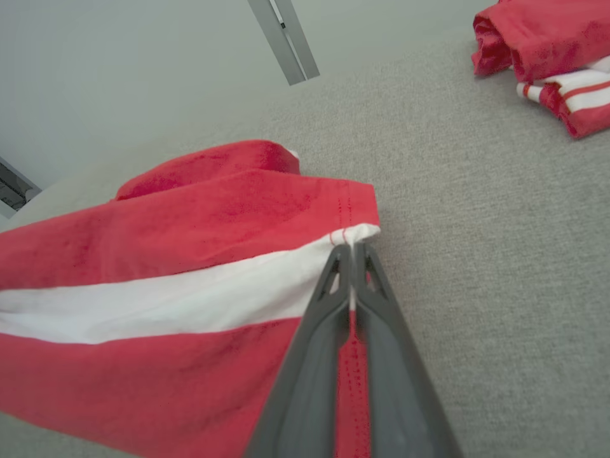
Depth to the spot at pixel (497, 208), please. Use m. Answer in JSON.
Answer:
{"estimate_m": 0.153}
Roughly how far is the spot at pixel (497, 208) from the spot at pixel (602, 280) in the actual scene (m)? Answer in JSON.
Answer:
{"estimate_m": 0.055}
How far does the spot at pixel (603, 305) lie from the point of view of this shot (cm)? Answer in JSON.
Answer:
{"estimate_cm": 10.9}
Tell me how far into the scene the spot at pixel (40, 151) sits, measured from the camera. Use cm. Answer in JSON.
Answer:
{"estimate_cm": 102.8}
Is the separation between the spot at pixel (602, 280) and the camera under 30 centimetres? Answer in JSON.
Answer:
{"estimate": true}
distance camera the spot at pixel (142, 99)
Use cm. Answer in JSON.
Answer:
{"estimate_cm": 83.1}
